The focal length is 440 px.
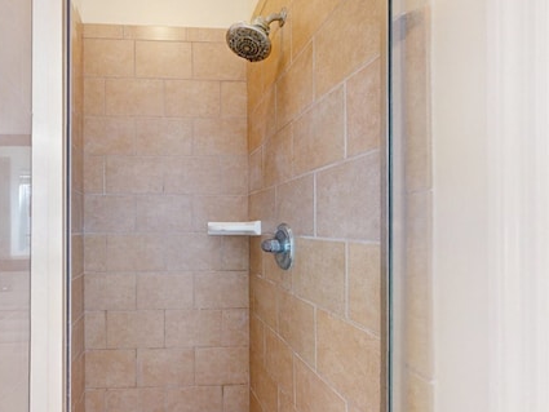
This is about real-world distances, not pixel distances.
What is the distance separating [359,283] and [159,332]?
1.42 meters

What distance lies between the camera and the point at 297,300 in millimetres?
1404

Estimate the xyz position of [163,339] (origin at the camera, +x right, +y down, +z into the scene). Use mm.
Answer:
(-550, 656, 2075)

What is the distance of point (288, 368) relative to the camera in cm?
150

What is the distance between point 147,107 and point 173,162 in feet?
0.96

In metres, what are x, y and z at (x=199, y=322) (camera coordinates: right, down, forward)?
(-0.38, 0.58, 2.12)

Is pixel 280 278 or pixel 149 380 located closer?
pixel 280 278

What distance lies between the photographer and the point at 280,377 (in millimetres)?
1603

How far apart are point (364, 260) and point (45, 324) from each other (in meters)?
0.71

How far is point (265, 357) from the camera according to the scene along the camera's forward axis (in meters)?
1.84

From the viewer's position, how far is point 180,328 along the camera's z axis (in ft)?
6.88

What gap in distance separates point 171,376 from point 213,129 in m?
1.24

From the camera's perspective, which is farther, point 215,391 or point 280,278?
point 215,391

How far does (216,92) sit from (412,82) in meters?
1.61

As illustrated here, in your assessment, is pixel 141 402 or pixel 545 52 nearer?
pixel 545 52

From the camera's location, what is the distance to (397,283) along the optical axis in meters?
0.74

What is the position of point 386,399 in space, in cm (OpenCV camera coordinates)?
(19, 33, 75)

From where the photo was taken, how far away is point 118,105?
2072mm

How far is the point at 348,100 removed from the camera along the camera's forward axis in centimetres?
105

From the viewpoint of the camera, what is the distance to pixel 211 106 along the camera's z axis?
2174 mm

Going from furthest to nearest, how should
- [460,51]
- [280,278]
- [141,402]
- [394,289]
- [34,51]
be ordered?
[141,402]
[280,278]
[34,51]
[394,289]
[460,51]

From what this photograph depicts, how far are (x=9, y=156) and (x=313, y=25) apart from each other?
0.92 metres

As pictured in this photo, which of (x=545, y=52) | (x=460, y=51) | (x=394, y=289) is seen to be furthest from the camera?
(x=394, y=289)
